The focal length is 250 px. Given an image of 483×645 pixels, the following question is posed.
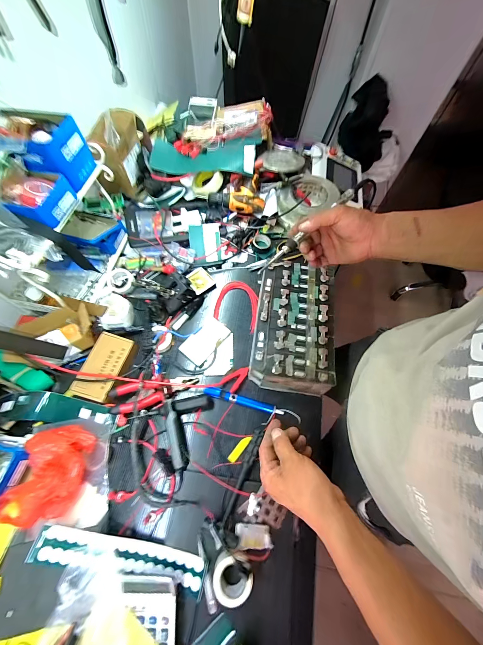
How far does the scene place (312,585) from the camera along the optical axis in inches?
18.15

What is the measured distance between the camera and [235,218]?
0.835 m

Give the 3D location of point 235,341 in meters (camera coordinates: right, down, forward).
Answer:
(-0.017, 0.049, 0.656)

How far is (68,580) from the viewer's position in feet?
1.251

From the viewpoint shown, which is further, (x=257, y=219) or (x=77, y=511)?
(x=257, y=219)

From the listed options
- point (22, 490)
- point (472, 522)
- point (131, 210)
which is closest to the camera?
point (472, 522)

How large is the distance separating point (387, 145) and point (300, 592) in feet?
5.586

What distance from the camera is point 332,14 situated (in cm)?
128.5

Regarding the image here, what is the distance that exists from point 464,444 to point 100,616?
0.577 metres

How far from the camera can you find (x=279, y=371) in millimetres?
524

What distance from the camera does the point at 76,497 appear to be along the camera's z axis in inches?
19.12

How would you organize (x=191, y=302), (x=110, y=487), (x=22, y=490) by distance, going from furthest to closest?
(x=191, y=302)
(x=110, y=487)
(x=22, y=490)

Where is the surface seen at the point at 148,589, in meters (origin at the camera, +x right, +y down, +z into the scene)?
(-0.155, 0.444, 0.418)

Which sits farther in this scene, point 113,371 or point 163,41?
point 163,41

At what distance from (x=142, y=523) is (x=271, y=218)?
0.845 meters

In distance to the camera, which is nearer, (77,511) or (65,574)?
(65,574)

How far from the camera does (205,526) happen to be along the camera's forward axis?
0.460 m

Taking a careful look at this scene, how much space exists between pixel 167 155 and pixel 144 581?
3.537ft

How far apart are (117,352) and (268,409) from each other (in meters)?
0.378

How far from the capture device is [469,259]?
0.351m

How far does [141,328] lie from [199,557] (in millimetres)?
490

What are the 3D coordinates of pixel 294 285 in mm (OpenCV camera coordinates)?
(133, -91, 624)

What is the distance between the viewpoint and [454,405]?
223 millimetres
